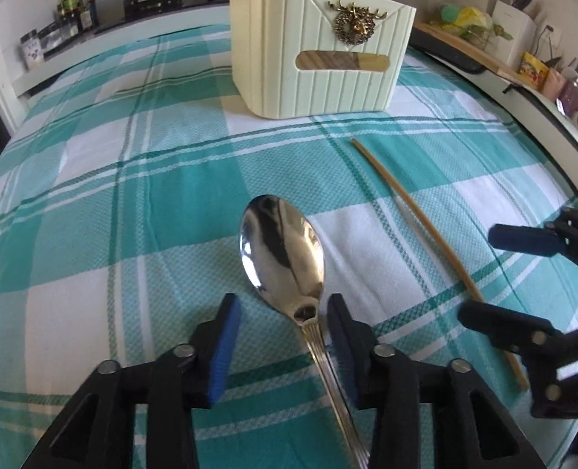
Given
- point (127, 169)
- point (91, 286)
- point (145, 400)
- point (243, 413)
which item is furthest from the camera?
point (127, 169)

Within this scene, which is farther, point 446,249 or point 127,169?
point 127,169

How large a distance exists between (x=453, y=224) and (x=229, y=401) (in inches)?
7.21

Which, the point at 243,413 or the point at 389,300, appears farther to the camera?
the point at 389,300

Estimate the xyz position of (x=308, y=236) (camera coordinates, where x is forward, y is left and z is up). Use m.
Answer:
(0.128, -0.010, -0.001)

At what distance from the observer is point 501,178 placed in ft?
0.696

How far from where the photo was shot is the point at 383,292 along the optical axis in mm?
134

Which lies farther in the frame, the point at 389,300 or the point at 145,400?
the point at 389,300

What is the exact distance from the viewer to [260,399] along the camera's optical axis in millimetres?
101

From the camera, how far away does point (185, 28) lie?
43.7 centimetres

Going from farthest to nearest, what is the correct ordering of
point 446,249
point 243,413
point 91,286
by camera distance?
1. point 446,249
2. point 91,286
3. point 243,413

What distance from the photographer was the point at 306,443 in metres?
0.090

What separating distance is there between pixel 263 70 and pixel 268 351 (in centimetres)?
19.9

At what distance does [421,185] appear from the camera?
18.6 centimetres

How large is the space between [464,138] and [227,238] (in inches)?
11.35

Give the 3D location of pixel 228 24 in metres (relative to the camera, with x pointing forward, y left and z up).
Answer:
(0.463, 0.138, 0.499)

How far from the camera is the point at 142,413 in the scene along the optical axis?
88mm

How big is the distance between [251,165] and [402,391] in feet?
0.545

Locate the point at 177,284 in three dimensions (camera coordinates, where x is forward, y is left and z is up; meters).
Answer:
(0.129, 0.059, -0.027)

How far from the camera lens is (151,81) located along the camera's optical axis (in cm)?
27.2

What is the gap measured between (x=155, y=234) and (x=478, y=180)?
27.6 centimetres

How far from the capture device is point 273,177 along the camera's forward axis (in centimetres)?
17.7

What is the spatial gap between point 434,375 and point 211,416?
0.093 m
